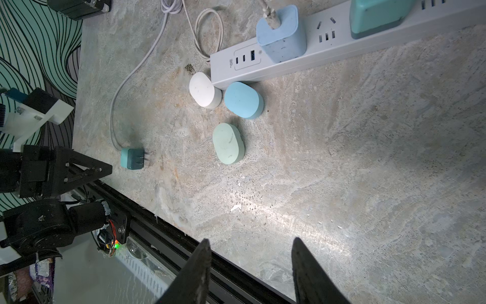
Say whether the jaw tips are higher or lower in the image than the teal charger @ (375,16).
In the image, the jaw tips appear lower than the teal charger @ (375,16).
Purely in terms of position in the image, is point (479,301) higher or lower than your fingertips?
In the image, point (479,301) appears lower than the fingertips.
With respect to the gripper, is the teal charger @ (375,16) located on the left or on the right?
Hmm, right.
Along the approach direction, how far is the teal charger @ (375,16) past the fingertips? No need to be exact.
Approximately 11 cm.
